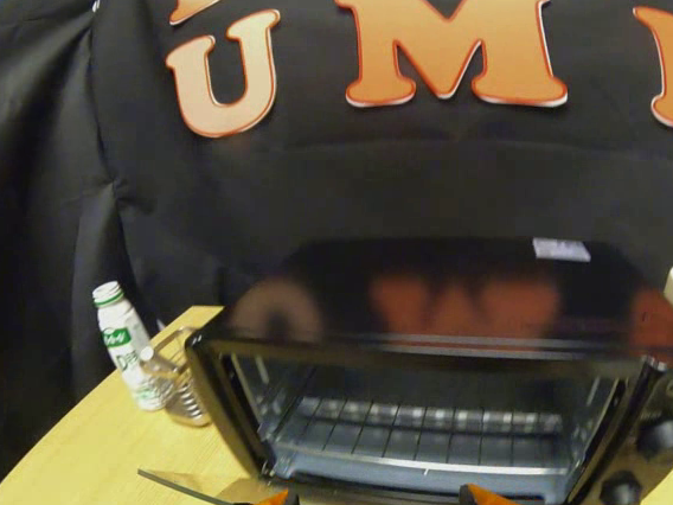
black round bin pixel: Not visible
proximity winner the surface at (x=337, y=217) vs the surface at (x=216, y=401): The surface at (x=216, y=401)
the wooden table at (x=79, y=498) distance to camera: 0.273 metres
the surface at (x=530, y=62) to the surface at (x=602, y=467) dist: 0.606 metres
